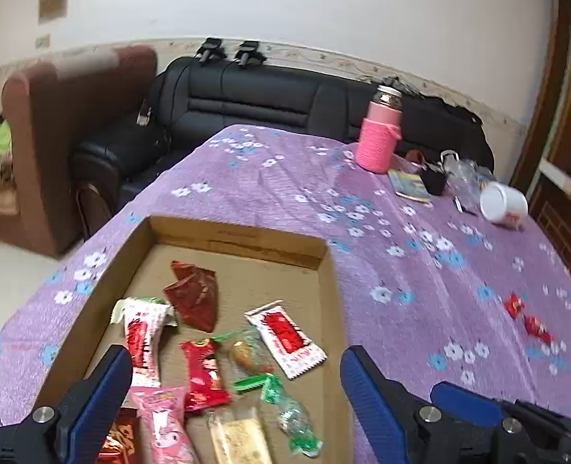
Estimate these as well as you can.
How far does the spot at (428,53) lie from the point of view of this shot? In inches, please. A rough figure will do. About 58 in.
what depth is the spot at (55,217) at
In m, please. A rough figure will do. It's roughly 1.17 m from the lens.
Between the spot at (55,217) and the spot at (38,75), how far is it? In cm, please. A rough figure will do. Roughly 67 cm in a straight line.
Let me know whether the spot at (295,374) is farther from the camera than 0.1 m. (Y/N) Y.
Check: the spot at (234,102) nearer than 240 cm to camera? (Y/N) Y.
